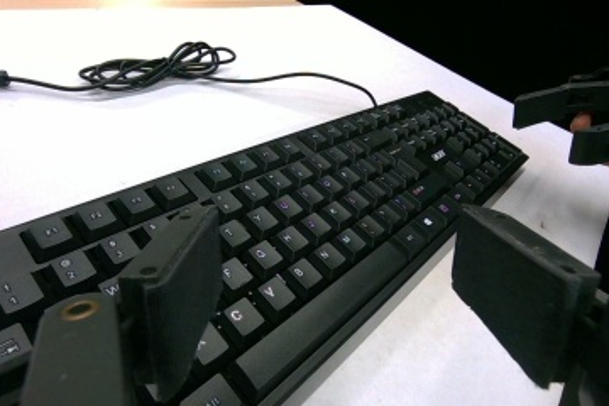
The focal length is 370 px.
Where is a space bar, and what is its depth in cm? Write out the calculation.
Pixel: (271, 359)
Opposite edges: (306, 304), (331, 332)
Size in pixels = sqrt((331 - 306)^2 + (332 - 304)^2) = 38 px
True size: about 1.6 cm
Depth = focal length * true size / size in pixels = 370 * 1.6 / 38 = 15.6 cm
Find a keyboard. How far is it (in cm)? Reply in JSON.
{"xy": [337, 198], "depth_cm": 23.3}
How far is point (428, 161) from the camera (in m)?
0.30
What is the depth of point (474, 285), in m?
0.09
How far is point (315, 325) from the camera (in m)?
0.16
